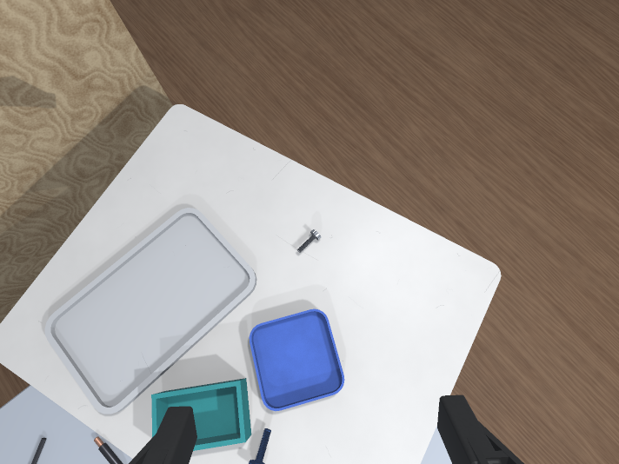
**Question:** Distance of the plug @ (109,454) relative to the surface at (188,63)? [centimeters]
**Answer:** Close to 123.4 centimeters.

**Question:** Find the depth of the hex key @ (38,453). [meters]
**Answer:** Looks like 0.399 meters.

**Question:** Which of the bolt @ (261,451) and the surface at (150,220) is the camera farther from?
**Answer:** Probably the surface at (150,220).

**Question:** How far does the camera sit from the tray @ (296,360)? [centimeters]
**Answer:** Maybe 42.0 centimeters.

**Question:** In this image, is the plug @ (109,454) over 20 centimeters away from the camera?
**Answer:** Yes

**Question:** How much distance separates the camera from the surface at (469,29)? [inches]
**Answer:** Its depth is about 51.7 inches.

